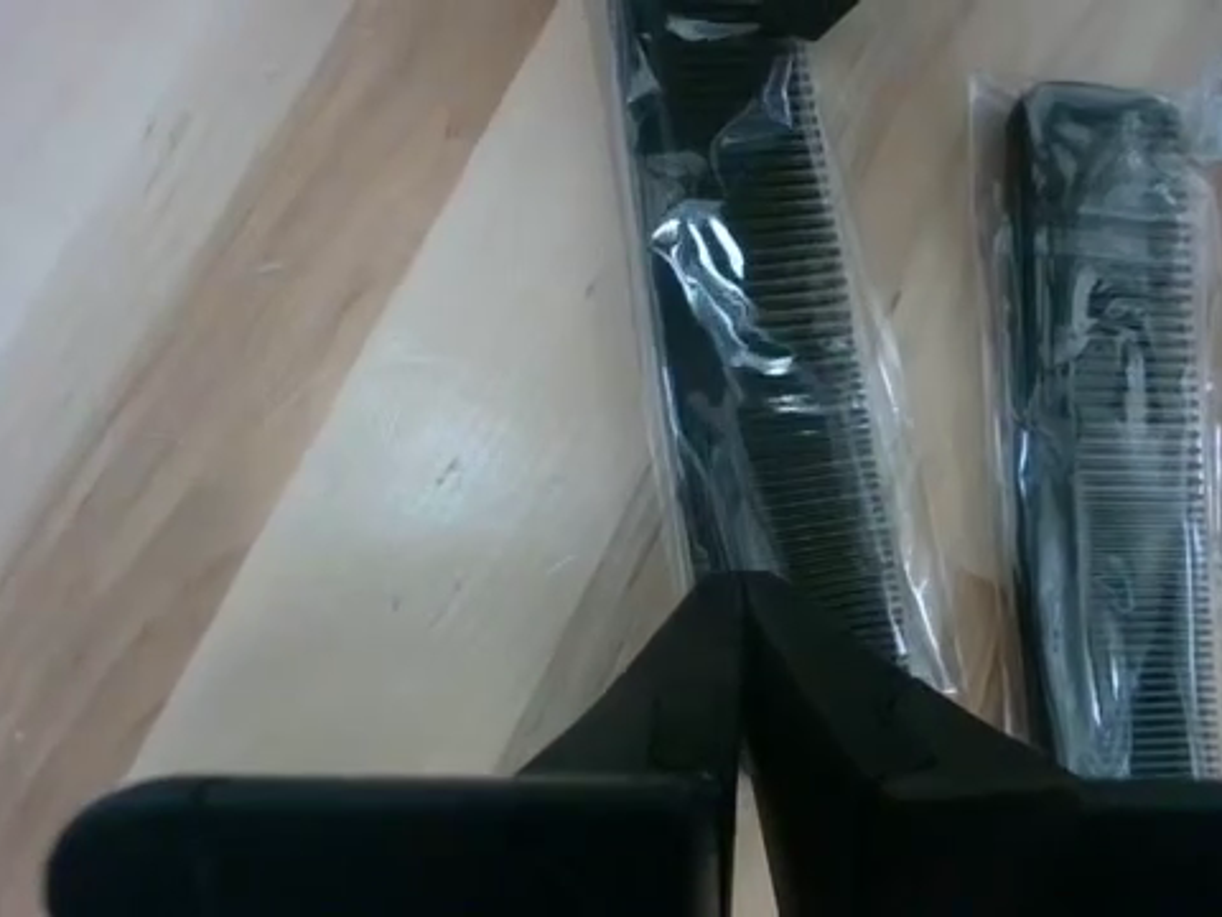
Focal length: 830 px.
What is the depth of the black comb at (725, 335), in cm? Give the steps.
Real span ≈ 2.9 cm
Opposite edges: (656, 349), (854, 311)
Span in the image = sqrt((854 - 656)^2 + (349 - 311)^2) = 202 px
Depth = focal length * real span / span in the image = 830 * 2.9 / 202 = 11.9 cm
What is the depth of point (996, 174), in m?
0.123
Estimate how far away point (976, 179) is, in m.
0.122
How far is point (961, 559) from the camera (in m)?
0.115
